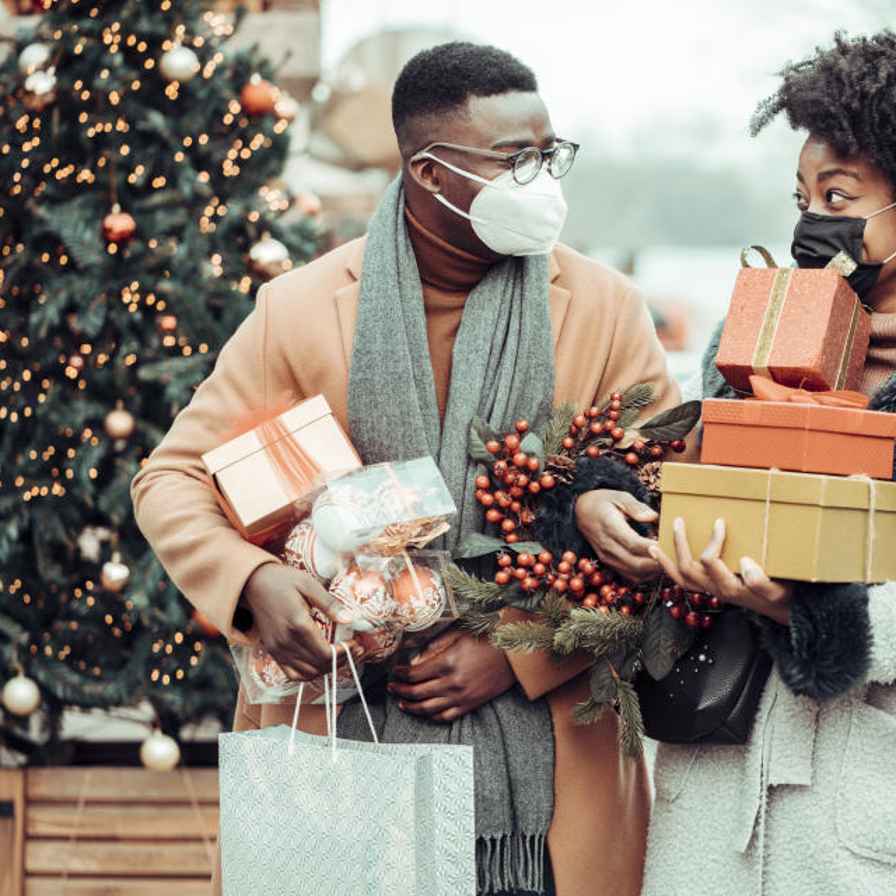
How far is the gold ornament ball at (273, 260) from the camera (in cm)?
387.3
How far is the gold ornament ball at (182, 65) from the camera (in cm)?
375.3
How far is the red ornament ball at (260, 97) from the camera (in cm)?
391.8
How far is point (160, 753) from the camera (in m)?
3.838
